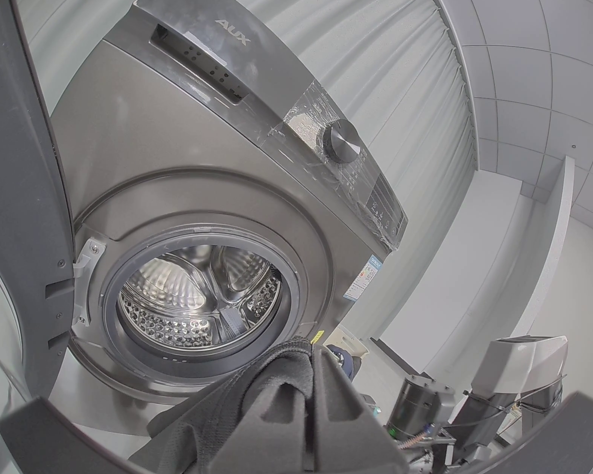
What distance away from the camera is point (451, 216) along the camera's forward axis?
6.885 feet

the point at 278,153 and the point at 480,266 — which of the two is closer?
the point at 278,153

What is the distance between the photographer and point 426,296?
83.12 inches

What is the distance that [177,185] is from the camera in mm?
192

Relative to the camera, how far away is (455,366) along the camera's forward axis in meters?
1.604

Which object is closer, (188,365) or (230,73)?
(230,73)

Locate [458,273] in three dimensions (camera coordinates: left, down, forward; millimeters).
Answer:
(-2026, 443, 1948)

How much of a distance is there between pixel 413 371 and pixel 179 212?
9.119 feet

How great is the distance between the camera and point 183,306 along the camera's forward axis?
0.530 metres

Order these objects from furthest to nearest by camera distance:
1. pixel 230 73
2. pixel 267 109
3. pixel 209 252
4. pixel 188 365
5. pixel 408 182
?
1. pixel 408 182
2. pixel 209 252
3. pixel 188 365
4. pixel 267 109
5. pixel 230 73

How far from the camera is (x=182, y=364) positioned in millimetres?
320

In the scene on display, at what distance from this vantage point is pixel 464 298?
180.8cm

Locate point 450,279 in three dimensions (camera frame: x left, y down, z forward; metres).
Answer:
(-1.929, 0.522, 1.993)

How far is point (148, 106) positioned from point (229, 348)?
1.498 feet

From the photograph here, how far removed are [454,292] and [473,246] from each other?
2.105 ft

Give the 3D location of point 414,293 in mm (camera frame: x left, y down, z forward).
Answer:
(-1541, 725, 2219)

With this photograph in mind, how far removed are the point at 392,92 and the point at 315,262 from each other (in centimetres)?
122.5

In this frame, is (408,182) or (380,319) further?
(380,319)

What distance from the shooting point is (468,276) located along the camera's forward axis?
1854mm

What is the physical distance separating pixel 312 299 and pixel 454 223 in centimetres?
278.6

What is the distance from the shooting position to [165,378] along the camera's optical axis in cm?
26.0

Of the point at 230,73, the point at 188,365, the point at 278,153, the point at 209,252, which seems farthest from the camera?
the point at 209,252

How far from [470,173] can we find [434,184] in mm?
1285
